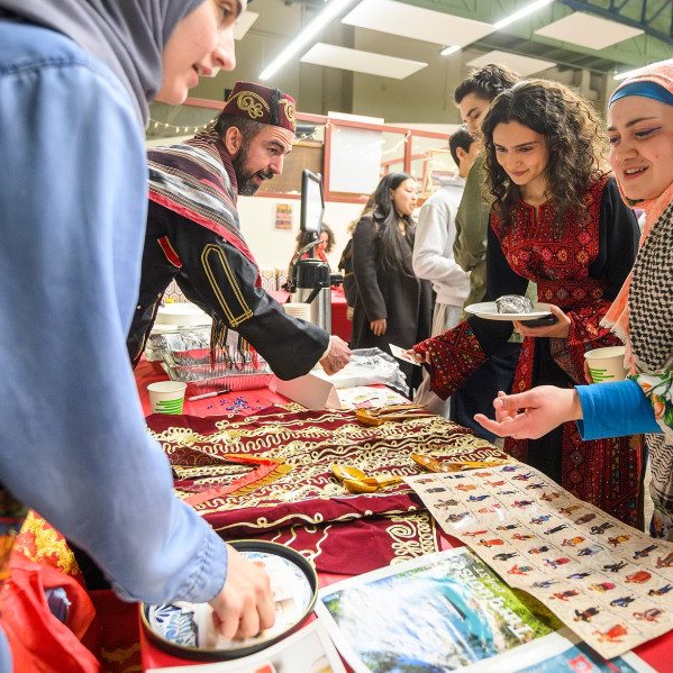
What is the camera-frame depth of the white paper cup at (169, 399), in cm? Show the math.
Edges: (147, 387), (186, 387)
True size across the line of sight ≈ 11.1 cm
Size in the image = 186 − 147 = 39 px
Focal length ≈ 580 px
Distance = focal length × true size ÷ size in the image = 580 × 11.1 ÷ 39 = 165.1 cm
